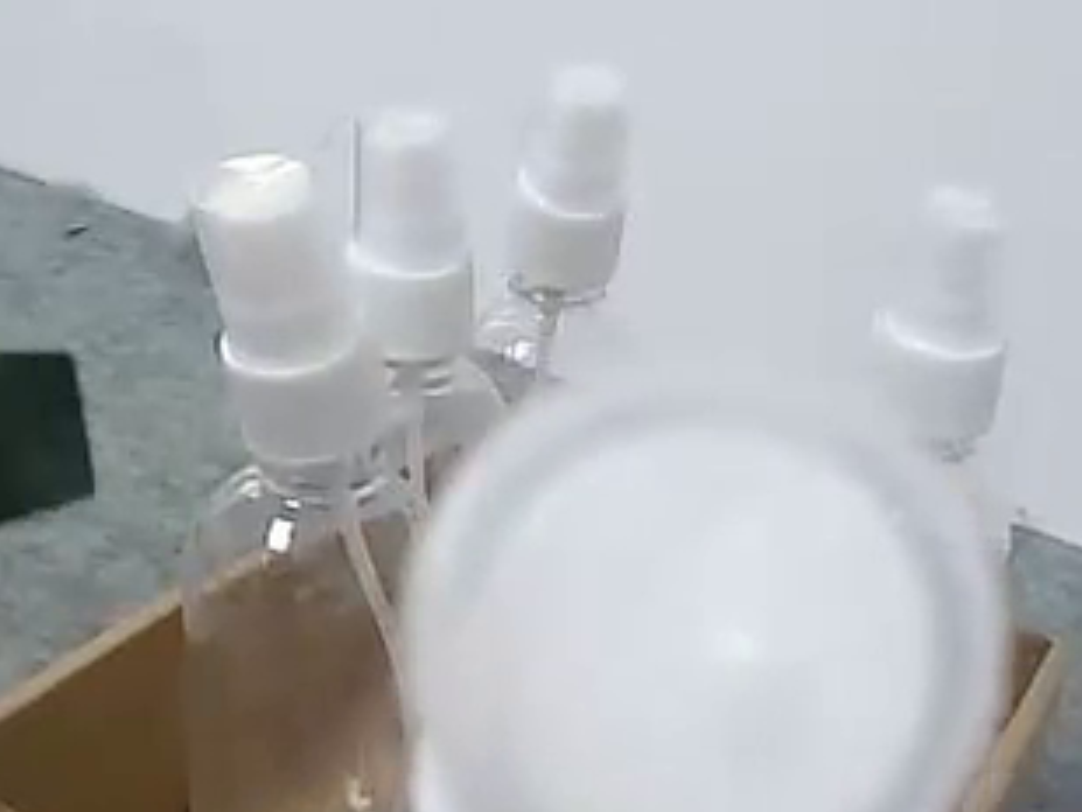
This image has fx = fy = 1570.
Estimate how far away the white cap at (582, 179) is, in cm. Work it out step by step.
True size ~ 2.0 cm
Edge pixels: (519, 173), (624, 184)
Size in pixels = sqrt((624 - 519)**2 + (184 - 173)**2) = 106 px
Depth = focal length * true size / size in pixels = 1570 * 2.0 / 106 = 29.6 cm
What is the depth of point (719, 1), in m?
0.457
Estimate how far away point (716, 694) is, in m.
0.082
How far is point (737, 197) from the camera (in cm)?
48.2
